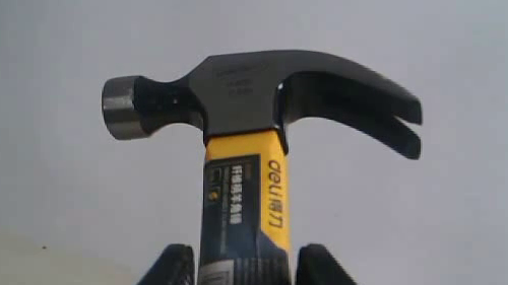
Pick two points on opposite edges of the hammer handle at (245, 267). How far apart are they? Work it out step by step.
Physical span ≈ 1.8 cm
Opposite edges: (199, 264), (289, 271)
Span in the image = sqrt((289 - 199)^2 + (271 - 264)^2) = 90 px
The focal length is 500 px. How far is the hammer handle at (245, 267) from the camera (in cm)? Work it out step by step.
Distance from the camera = focal length * physical span / span in the image = 500 * 1.8 / 90 = 10.0 cm
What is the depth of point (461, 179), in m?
0.479
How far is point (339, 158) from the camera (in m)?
0.525
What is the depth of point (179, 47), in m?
0.575
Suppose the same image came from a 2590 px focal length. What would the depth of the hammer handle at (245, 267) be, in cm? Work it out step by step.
Distance from the camera = focal length * physical span / span in the image = 2590 * 1.8 / 90 = 51.8 cm
